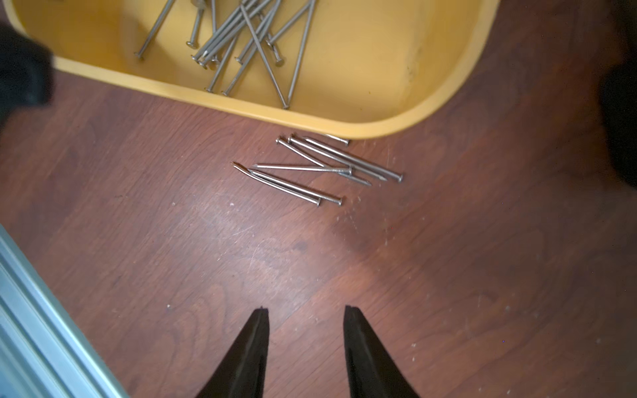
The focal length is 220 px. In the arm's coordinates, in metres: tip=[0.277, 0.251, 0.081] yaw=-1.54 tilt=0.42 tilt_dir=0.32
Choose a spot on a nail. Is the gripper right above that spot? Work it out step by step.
Nail: at (237, 166)
Going straight down, the gripper lands at: (321, 261)
Error right in the image ≈ -0.065 m
Error up in the image ≈ 0.066 m
Image right, in the arm's axes = (cos(yaw), sin(yaw)) = (cos(-1.54), sin(-1.54)) = (0.031, -1.000)
Image up, in the arm's axes = (-sin(yaw), cos(yaw)) = (1.000, 0.031)
Move = error right · image right + error up · image up = -0.065 · (0.031, -1.000) + 0.066 · (1.000, 0.031) = (0.064, 0.067) m
Target = tip + move = (0.277, 0.251) + (0.064, 0.067) = (0.341, 0.318) m
Distance to move = √(0.064² + 0.067²) = 0.093 m
Lined up (within 0.02 m)? 0.093 ≥ 0.02, so no
